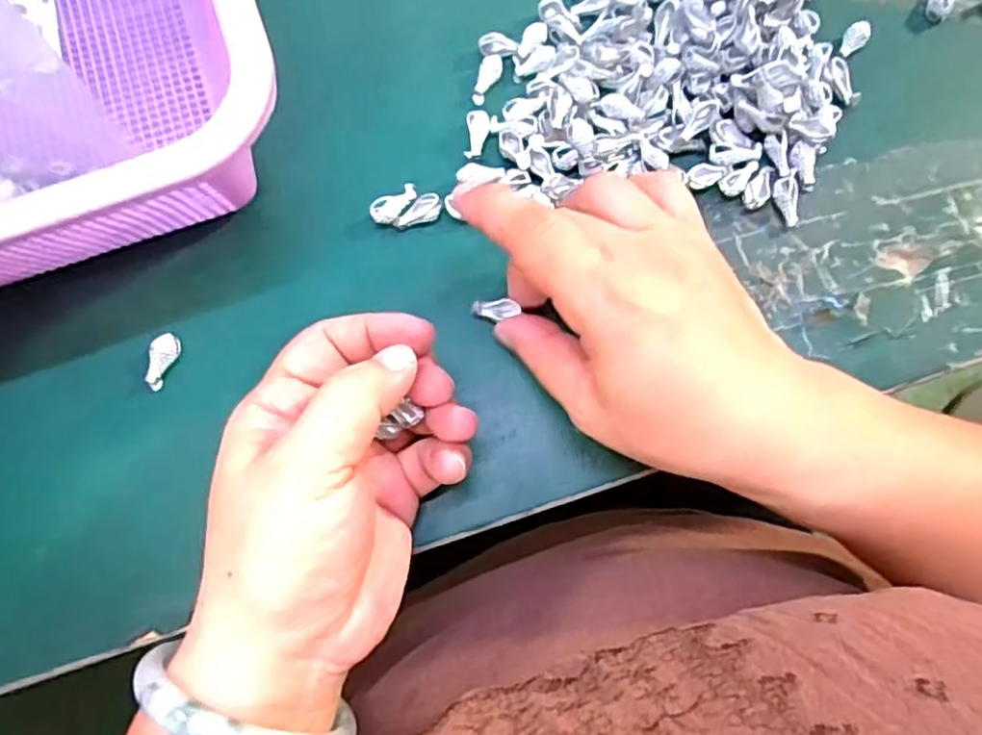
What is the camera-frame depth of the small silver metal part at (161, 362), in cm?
27.4
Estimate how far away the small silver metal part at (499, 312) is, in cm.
27.5
